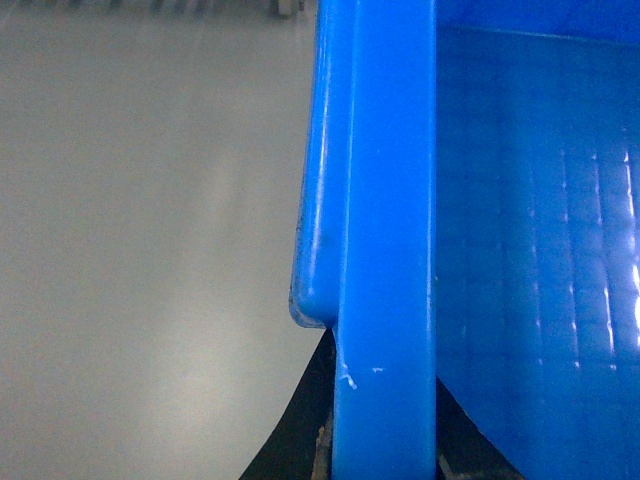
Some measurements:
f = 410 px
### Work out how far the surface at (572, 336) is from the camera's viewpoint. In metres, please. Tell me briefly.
About 0.220 metres.

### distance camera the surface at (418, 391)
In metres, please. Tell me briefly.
Somewhere near 0.062 metres.

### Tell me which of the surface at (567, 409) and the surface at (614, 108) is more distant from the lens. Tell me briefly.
My answer is the surface at (614, 108).

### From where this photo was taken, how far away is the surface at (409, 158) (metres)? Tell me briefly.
It's 0.069 metres away.

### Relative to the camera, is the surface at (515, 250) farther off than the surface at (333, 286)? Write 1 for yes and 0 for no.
1

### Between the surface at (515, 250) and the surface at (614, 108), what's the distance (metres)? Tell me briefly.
~0.128 metres

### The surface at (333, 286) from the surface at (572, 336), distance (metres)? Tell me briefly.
That's roughly 0.207 metres.

